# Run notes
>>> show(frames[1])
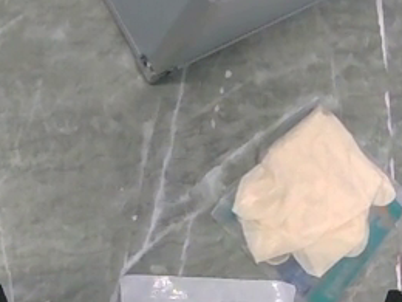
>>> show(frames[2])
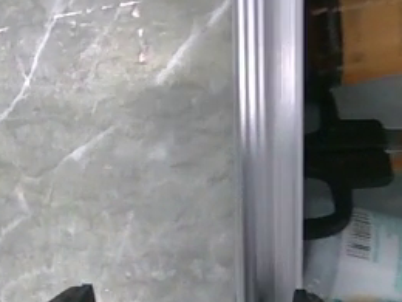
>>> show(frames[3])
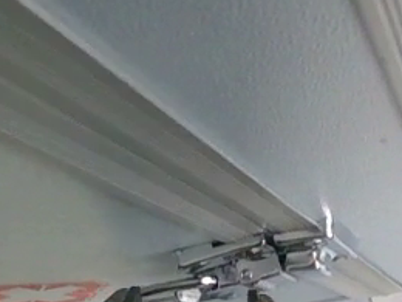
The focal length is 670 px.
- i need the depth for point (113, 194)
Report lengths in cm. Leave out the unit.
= 11.1
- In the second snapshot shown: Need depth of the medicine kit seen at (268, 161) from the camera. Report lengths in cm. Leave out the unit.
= 14.6
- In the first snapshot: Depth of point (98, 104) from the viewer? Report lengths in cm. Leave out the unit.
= 35.1
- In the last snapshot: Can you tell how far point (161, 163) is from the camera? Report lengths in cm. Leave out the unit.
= 10.0
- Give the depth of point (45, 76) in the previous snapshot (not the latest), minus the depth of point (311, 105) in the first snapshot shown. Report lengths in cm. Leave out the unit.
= -13.0
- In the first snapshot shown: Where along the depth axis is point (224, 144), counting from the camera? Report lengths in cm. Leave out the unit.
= 36.7
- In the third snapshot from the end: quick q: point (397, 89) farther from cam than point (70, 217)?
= Yes.
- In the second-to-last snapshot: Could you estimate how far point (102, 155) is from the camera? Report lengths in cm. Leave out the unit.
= 26.1
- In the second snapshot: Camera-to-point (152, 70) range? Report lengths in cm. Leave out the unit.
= 25.5
